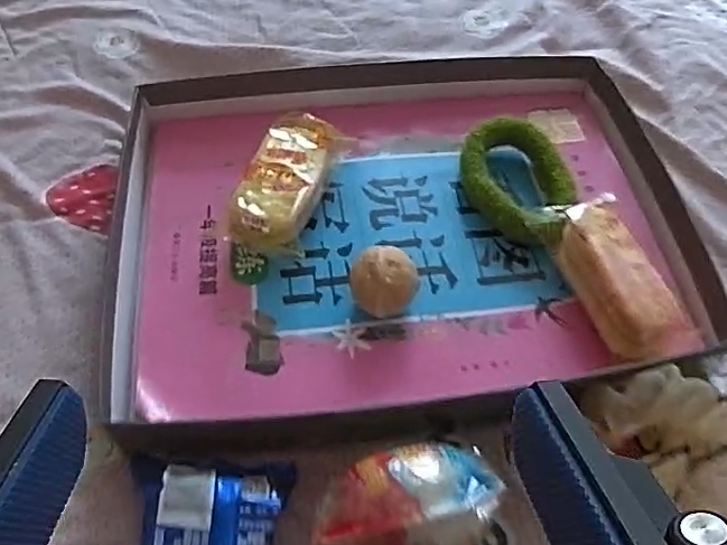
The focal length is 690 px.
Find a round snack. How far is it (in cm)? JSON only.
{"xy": [381, 280], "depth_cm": 33.4}
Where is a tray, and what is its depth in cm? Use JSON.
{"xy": [206, 356], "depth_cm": 33.6}
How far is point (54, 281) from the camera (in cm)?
37.0
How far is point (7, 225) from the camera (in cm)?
39.6
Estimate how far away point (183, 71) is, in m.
0.485
